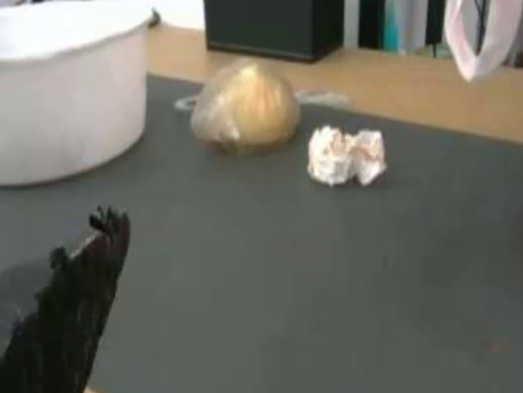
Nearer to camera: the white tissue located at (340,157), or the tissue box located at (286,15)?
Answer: The white tissue.
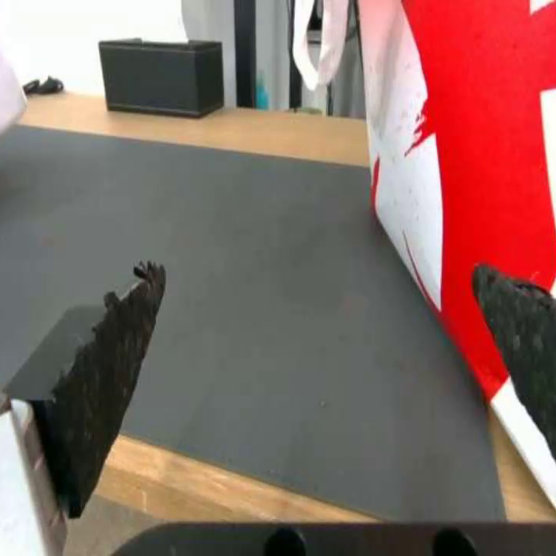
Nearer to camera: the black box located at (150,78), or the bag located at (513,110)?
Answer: The bag.
